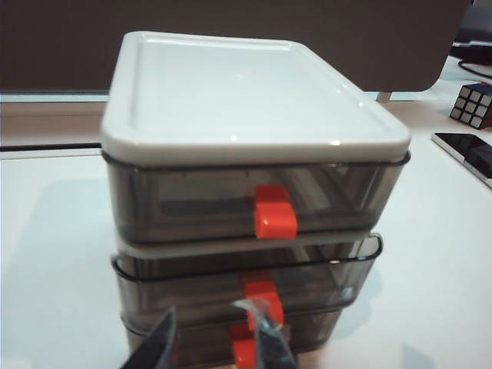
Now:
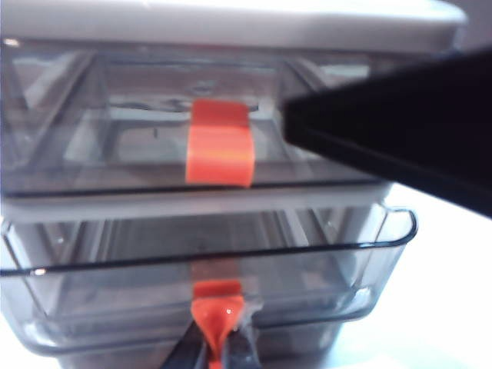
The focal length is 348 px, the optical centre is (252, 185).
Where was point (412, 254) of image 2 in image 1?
[386, 259]
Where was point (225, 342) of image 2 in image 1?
on the gripper
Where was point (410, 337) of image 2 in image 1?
[394, 326]
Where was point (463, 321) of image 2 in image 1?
[430, 310]
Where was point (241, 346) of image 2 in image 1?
on the gripper
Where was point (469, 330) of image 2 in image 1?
[435, 316]
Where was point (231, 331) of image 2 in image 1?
on the gripper
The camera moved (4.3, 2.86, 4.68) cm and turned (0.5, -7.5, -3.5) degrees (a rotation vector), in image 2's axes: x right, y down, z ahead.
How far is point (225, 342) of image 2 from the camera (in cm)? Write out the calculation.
In image 1: it moves with the camera, so can't triangulate
Estimated depth ≈ 8.2 cm
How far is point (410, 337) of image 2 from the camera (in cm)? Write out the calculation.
In image 1: (394, 326)
Lens distortion: small
Without the rotation = (394, 326) rotated by (-0.5, 7.5, 3.5) degrees = (441, 349)
Parallax in x = 441 − 410 = 31 px
Pixels from centre = 441 − 252 = 189 px
Depth = (focal length × move right − pixels from centre × move ahead) ÷ parallax = (348 × 4.3 − 189 × 4.68) ÷ 31 = (1496.4 − 884.52) ÷ 31 = 611.88 ÷ 31 = 19.7 cm
